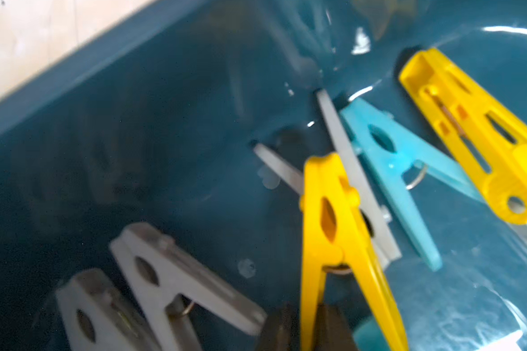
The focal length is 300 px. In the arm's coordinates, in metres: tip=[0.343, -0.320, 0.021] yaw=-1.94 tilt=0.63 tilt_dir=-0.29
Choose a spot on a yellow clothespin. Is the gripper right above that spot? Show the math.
Yellow clothespin: at (336, 248)
Where the gripper would land: (302, 321)
Gap right in the picture ≈ 0.011 m
Gap up in the picture ≈ 0.022 m
Picture right, in the arm's axes = (cos(yaw), sin(yaw)) = (cos(-1.94), sin(-1.94)) = (-0.361, -0.933)
Picture up, in the arm's axes = (-sin(yaw), cos(yaw)) = (0.933, -0.361)
Move = gap right × picture right + gap up × picture up = 0.011 × (-0.361, -0.933) + 0.022 × (0.933, -0.361) = (0.017, -0.018) m
Goal = tip + move = (0.343, -0.320) + (0.017, -0.018) = (0.360, -0.338) m
Distance to move = √(0.017² + (-0.018)²) = 0.025 m
Lined up (within 0.02 m)? 0.025 ≥ 0.02, so no
